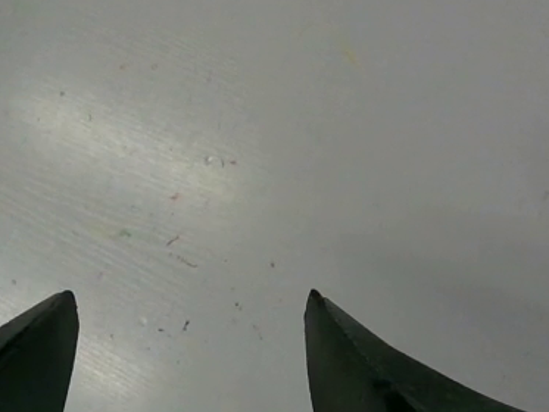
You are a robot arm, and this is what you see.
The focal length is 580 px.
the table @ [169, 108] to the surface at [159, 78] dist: 2 cm
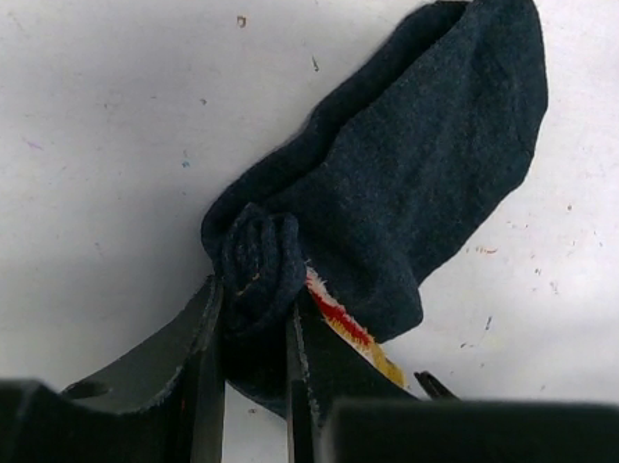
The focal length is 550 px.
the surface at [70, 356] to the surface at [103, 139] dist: 6 cm
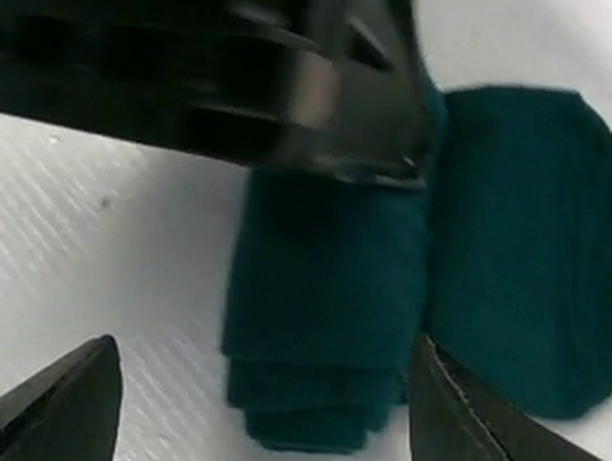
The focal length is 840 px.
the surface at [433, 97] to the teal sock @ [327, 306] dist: 6 cm
